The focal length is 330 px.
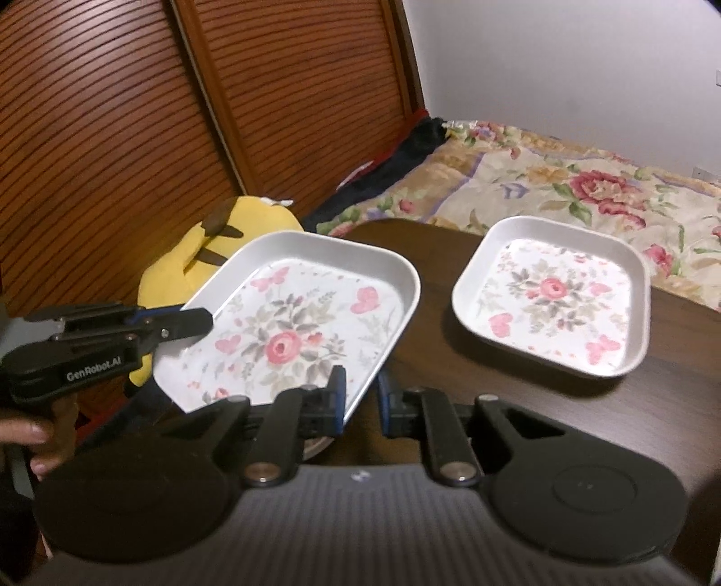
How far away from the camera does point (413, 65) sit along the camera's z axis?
97.0 cm

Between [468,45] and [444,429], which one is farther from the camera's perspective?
[468,45]

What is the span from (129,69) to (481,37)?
5.319ft

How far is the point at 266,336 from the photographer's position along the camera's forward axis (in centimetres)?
19.7

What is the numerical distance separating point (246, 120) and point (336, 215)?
1.043 ft

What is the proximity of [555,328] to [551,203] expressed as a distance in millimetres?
698

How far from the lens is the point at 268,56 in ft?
2.01

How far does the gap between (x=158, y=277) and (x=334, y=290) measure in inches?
19.54

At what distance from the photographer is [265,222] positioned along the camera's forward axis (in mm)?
599

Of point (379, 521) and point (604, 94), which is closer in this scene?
point (379, 521)

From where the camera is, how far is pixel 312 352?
182mm

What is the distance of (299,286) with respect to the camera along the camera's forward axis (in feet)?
0.71

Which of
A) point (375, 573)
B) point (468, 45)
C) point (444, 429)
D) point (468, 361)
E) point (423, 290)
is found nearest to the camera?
point (375, 573)

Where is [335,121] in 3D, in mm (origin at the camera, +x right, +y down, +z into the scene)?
(-77, -492, 849)

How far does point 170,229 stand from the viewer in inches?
24.60

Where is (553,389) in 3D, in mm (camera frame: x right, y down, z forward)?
(124, 61, 187)

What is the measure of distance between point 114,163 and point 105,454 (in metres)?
0.67

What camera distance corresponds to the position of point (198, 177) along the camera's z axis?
638 mm

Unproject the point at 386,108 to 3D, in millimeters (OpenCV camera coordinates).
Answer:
(81, -629, 996)

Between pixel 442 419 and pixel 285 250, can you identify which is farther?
pixel 285 250

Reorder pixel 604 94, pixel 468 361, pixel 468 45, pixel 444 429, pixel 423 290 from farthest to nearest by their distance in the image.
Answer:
pixel 468 45 → pixel 604 94 → pixel 423 290 → pixel 468 361 → pixel 444 429

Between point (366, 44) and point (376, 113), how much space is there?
9.51 inches

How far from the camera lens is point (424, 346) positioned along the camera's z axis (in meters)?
0.24
